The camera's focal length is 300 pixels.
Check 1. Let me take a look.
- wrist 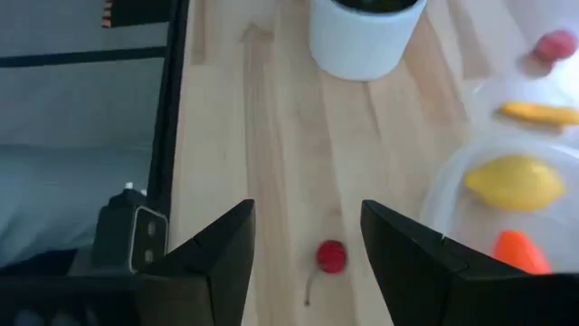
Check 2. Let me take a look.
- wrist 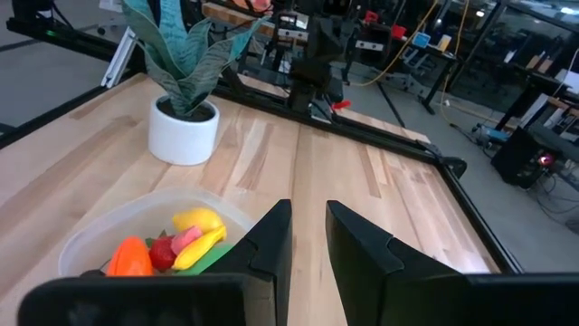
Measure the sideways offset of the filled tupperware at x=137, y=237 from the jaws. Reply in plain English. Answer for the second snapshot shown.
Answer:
Roughly 0.156 m to the left for the filled tupperware at x=137, y=237.
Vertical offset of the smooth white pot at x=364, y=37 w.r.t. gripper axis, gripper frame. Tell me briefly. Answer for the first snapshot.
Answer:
About 0.067 m up.
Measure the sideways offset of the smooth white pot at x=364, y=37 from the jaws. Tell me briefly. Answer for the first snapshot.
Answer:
About 0.053 m to the right.
